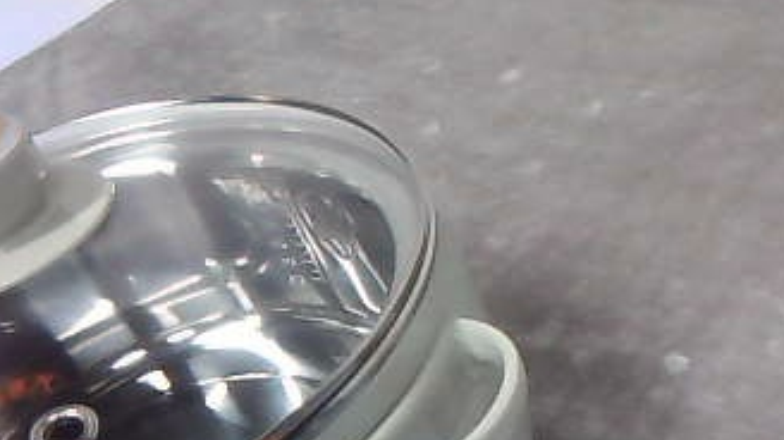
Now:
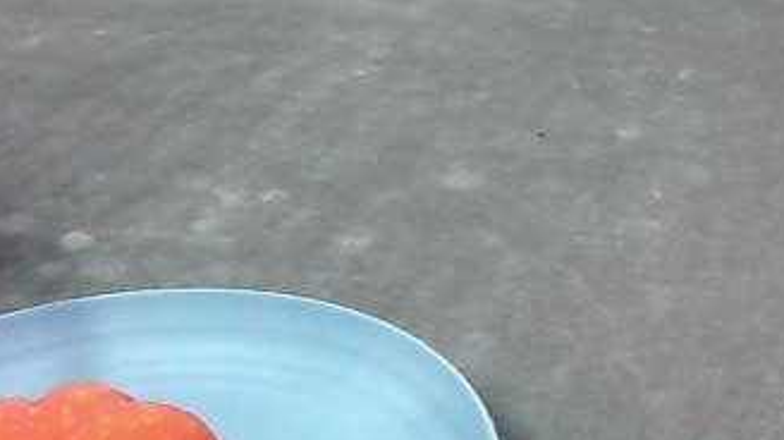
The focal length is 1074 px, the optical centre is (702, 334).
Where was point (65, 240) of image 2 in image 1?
[667, 361]
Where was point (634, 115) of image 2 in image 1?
out of view
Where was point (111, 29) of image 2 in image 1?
[655, 91]
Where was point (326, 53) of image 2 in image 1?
out of view
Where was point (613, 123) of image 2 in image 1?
out of view
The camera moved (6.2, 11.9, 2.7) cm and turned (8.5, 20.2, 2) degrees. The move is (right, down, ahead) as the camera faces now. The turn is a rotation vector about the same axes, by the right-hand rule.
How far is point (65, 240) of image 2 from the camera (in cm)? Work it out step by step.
In image 1: (667, 361)
Lens distortion: small
With the camera's turn undone = (667, 361) rotated by (-8.5, -20.2, -2) degrees = (266, 541)
Shift in y = 541 - 240 = 301 px
Pixels from centre = 541 - 334 = 207 px
Depth = (focal length * move down - pixels from centre * move ahead) / shift = (1074 * 11.9 - 207 * 2.7) / 301 = (12780.6 - 558.9) / 301 = 12221.7 / 301 = 40.6 cm
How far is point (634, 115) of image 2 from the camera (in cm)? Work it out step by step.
In image 1: out of view, so can't triangulate
Depth by eye ≈ 52.2 cm
